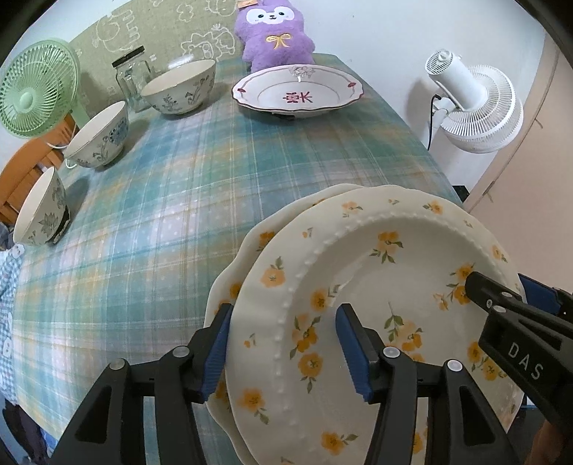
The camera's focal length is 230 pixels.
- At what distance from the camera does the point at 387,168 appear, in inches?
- ~8.3 inches
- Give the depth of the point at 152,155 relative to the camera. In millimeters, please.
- ~260 millimeters
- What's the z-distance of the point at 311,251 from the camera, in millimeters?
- ~119 millimeters
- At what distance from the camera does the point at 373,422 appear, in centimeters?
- ~8.7 centimeters
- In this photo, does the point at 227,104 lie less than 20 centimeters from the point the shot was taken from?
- No
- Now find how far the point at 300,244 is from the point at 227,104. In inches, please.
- ~11.5 inches
